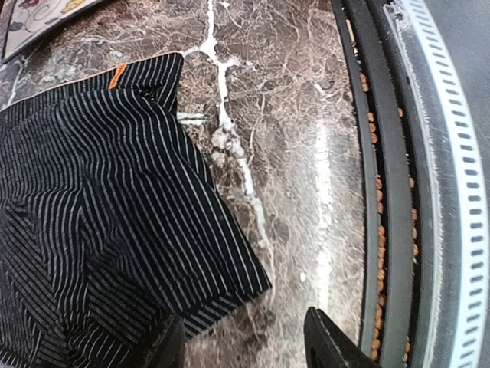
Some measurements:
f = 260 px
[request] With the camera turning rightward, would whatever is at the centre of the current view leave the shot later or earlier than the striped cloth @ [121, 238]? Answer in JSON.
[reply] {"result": "later"}
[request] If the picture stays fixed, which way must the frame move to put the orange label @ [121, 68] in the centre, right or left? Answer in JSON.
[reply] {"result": "left"}
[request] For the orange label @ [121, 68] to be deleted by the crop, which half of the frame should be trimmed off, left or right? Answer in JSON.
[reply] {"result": "left"}
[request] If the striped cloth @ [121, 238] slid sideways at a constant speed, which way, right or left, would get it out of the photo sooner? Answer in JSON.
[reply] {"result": "left"}
